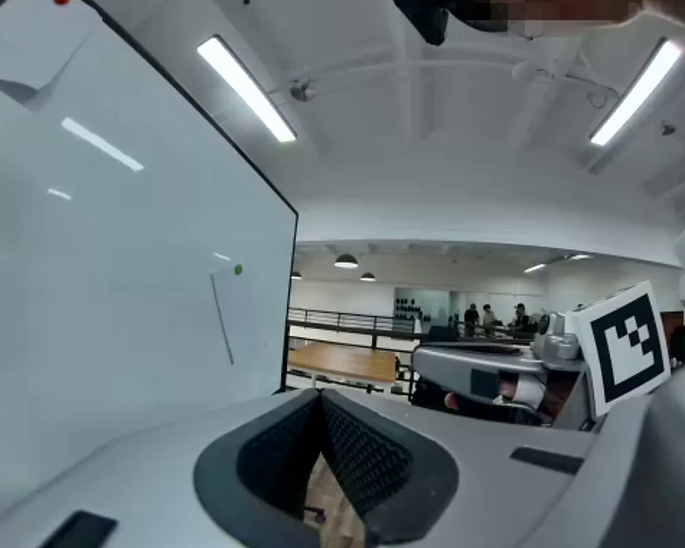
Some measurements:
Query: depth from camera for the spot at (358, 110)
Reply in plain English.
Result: The spot at (358, 110) is at a depth of 232.0 cm.
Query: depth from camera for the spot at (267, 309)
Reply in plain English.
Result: The spot at (267, 309) is at a depth of 80.0 cm.
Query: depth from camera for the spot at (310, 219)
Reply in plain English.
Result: The spot at (310, 219) is at a depth of 311.6 cm.
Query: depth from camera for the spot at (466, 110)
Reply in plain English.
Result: The spot at (466, 110) is at a depth of 214.2 cm.
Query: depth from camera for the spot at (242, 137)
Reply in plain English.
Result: The spot at (242, 137) is at a depth of 253.0 cm.
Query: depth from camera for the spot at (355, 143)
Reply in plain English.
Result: The spot at (355, 143) is at a depth of 286.6 cm.
